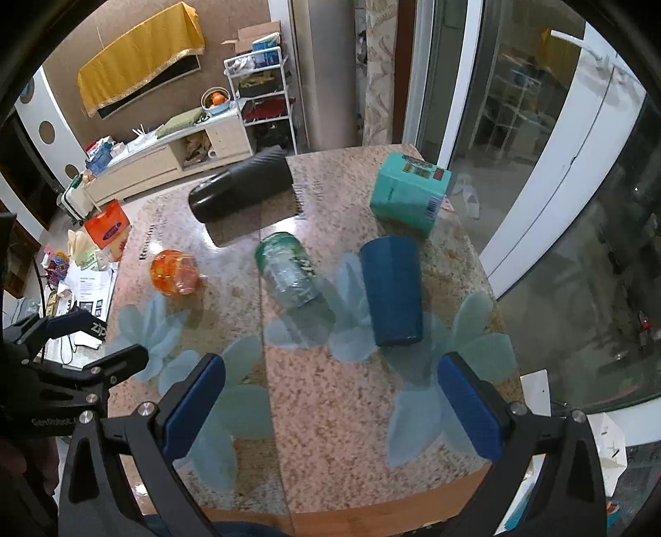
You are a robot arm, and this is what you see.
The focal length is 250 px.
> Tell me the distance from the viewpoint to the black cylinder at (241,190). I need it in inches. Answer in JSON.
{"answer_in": 14.5}
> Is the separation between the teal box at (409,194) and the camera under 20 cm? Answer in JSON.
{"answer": false}
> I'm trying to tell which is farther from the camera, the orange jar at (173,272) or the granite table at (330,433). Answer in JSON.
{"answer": "orange jar"}
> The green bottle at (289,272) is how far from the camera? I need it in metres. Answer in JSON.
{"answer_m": 0.281}
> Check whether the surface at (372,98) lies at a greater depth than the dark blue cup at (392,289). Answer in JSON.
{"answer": true}
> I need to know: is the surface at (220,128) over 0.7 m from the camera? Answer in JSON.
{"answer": true}
